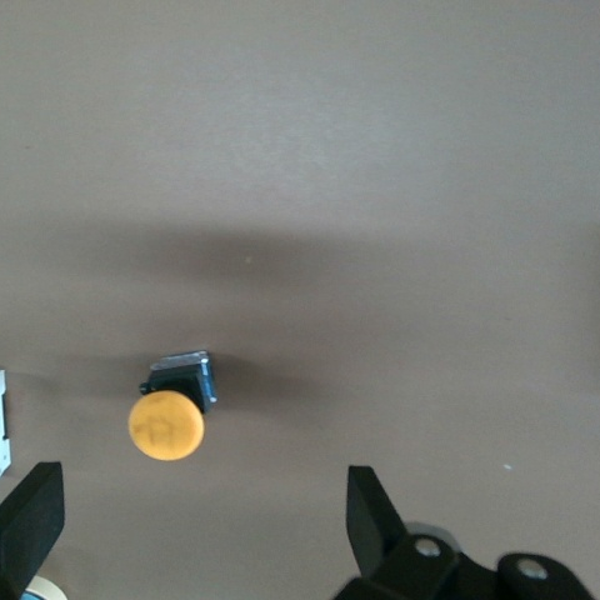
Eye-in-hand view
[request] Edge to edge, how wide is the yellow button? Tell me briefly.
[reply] 38 mm or so.
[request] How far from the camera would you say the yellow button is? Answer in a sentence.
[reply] That's 249 mm.
